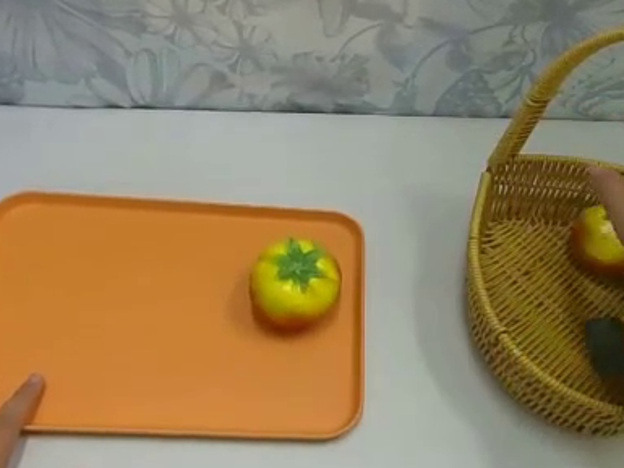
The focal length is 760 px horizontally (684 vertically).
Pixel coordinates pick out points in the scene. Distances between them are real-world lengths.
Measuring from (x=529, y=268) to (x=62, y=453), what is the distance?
0.389 m

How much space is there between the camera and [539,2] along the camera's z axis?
0.611m

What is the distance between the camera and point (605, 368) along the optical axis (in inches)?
19.11

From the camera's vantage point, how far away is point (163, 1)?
0.629 meters

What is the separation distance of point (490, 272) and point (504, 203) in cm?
7.5

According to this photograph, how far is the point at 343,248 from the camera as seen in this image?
63.3 cm

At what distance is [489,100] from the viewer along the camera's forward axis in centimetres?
73.3

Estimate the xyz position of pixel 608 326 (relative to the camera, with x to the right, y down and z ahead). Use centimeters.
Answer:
(19.3, 6.7, 47.8)

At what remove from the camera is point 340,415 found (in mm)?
558

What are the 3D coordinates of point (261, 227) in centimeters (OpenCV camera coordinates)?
(-4.1, -0.7, 63.6)

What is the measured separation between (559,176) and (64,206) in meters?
0.416

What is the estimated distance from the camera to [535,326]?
602 millimetres

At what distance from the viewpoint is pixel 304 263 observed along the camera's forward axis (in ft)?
1.859

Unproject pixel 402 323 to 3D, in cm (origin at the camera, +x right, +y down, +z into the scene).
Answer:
(7.3, 8.0, 60.8)

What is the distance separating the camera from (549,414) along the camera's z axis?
0.530 meters
